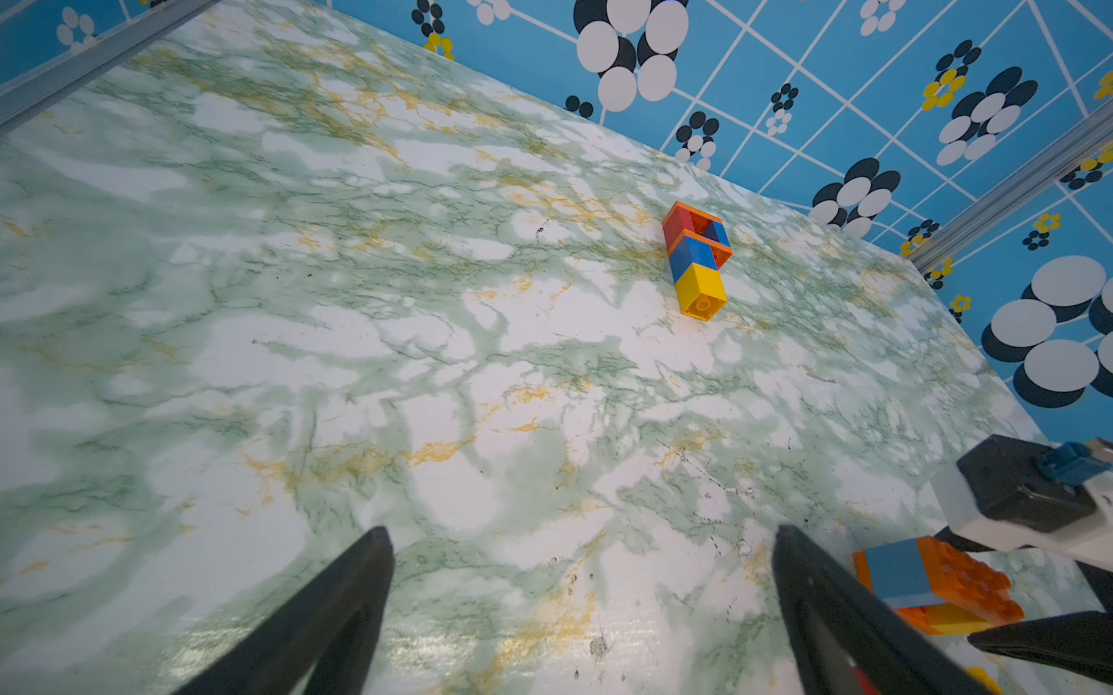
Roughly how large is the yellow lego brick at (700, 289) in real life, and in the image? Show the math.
Actual span ~ 5.5 cm
Edge pixels: (694, 264), (708, 320)
Apparent span = sqrt((708 - 694)**2 + (320 - 264)**2) = 58 px
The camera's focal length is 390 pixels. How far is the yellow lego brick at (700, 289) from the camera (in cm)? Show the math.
Depth = focal length * actual span / apparent span = 390 * 5.5 / 58 = 37.0 cm
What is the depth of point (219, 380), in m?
0.20
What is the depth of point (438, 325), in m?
0.27
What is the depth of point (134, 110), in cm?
26.6
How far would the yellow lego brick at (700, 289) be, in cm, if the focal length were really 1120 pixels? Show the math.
Depth = focal length * actual span / apparent span = 1120 * 5.5 / 58 = 106.2 cm
